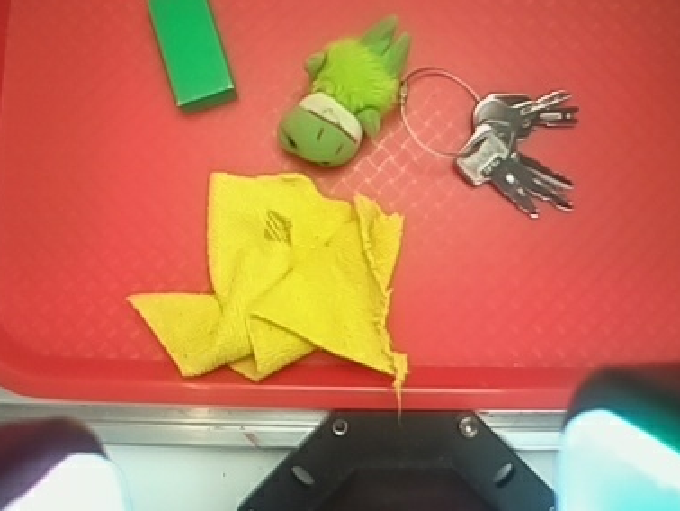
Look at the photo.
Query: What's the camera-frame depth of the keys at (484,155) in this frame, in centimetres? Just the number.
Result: 28.7
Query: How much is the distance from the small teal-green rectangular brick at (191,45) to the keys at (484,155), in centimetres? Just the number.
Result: 15.4
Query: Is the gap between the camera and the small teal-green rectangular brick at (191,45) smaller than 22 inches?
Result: yes
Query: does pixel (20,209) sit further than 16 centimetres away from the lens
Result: yes
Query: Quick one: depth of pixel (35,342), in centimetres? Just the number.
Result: 29.1
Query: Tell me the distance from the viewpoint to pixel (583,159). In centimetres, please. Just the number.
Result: 29.6
